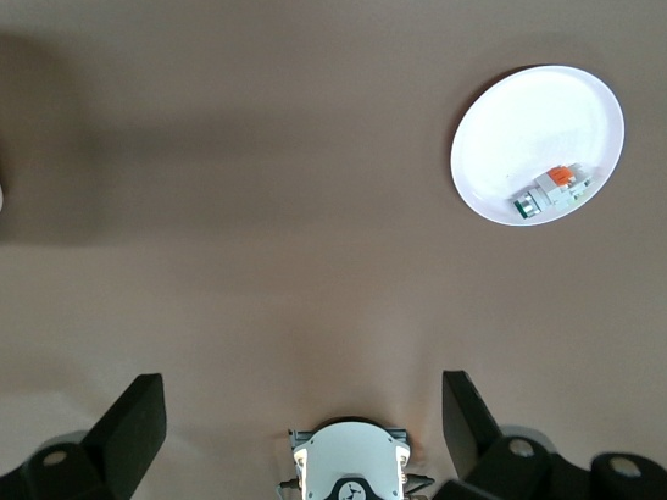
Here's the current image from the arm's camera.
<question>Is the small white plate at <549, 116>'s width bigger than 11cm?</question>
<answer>Yes.</answer>
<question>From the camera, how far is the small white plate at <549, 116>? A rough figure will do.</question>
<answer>51cm.</answer>
